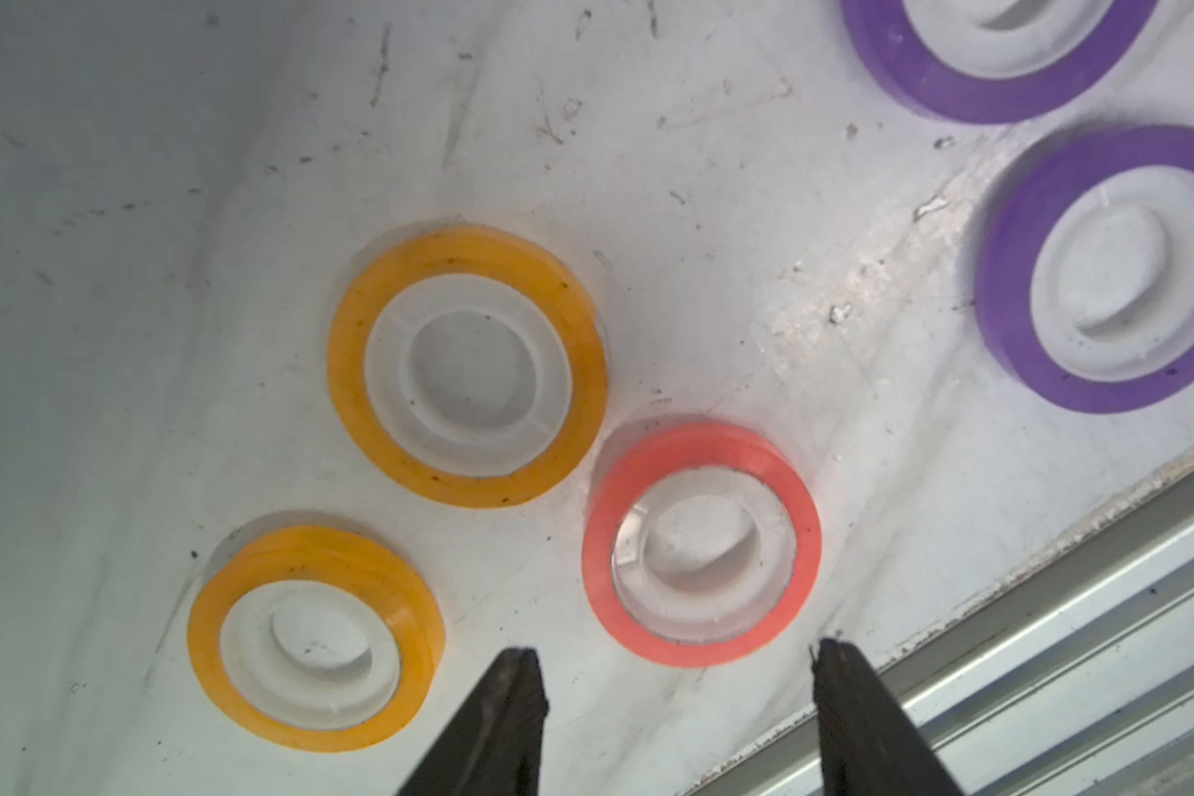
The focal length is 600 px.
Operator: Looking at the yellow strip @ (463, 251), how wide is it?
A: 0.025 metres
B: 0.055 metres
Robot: B: 0.055 metres
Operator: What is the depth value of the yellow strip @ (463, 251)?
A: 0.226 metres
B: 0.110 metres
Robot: B: 0.110 metres
